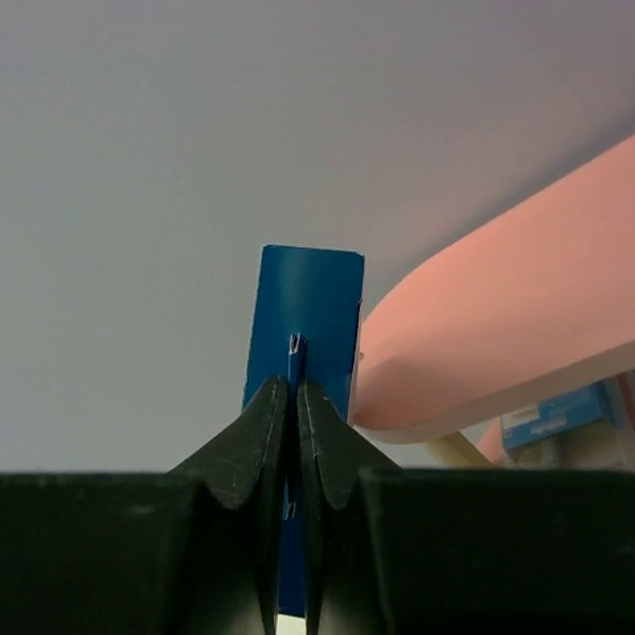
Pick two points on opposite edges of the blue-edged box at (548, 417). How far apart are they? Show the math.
Real size ≈ 8.3 cm
Edge pixels: (502, 430), (607, 401)
Size in the image = √((607 − 502)² + (430 − 401)²) = 109 px
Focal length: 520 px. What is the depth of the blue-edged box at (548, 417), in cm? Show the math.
Distance = focal length × real size / size in the image = 520 × 8.3 / 109 = 39.6 cm
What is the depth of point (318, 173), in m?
0.402
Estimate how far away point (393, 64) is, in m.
0.342
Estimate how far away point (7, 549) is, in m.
0.031
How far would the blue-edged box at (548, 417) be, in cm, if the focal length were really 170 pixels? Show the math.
Distance = focal length × real size / size in the image = 170 × 8.3 / 109 = 12.9 cm
